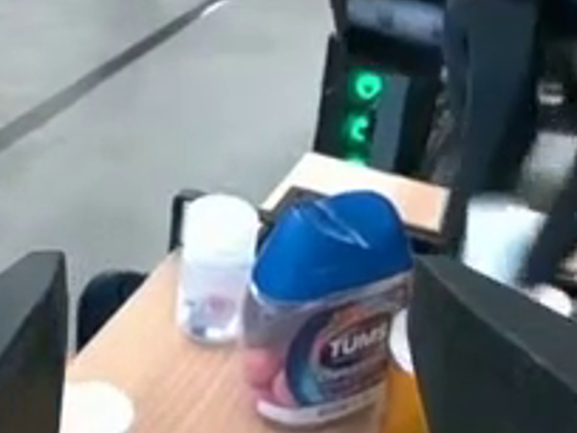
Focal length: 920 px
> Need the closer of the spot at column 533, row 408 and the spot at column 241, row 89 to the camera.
spot at column 533, row 408
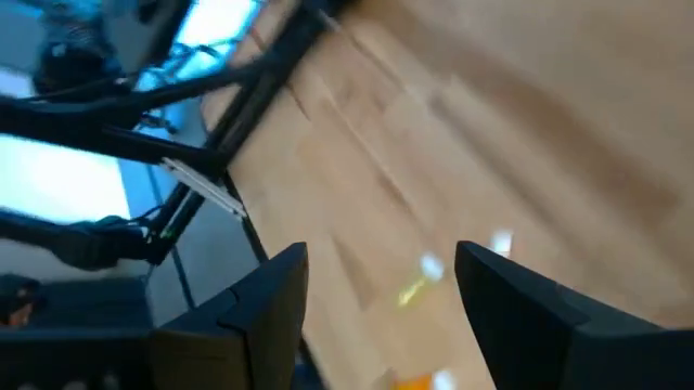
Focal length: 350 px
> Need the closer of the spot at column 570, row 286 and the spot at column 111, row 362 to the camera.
spot at column 111, row 362
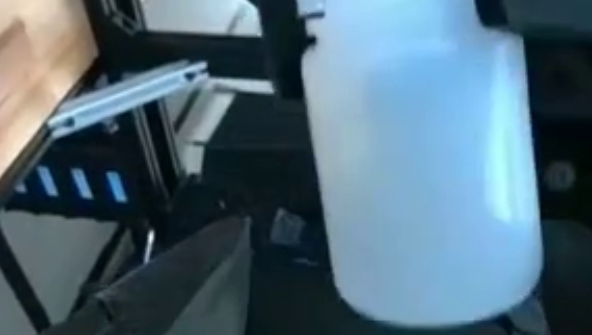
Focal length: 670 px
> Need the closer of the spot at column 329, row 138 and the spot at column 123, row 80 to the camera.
spot at column 329, row 138
